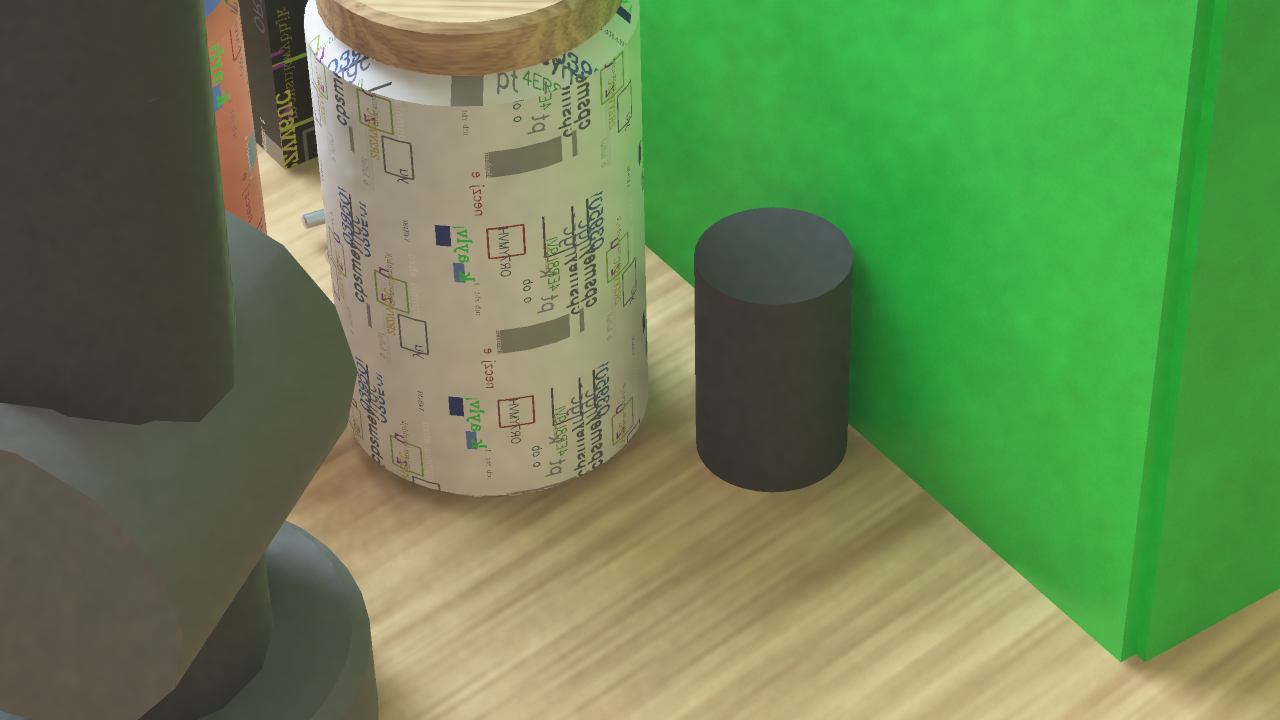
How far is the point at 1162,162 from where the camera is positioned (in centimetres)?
65.1

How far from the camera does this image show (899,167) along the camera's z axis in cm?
74.3

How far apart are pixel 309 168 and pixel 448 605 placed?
0.196 meters

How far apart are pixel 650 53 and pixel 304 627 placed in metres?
0.207

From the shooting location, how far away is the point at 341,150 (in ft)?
2.408

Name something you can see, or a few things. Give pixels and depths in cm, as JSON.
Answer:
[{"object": "cylinder", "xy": [772, 348], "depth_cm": 76.2}]

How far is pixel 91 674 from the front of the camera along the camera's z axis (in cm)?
64.6

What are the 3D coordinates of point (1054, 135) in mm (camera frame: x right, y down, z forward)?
(94, -51, 681)

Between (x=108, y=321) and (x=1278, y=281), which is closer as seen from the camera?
(x=108, y=321)

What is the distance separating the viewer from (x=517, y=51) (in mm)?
704

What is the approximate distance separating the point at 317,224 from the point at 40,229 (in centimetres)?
28.9

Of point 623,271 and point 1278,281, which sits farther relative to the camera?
point 623,271

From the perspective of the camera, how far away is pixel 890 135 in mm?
741

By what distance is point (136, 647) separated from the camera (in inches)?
24.98

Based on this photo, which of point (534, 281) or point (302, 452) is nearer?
point (302, 452)

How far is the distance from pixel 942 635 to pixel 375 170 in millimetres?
182

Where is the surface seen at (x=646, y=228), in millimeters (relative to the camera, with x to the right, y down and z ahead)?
(2, -38, 872)

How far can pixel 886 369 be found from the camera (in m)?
0.786
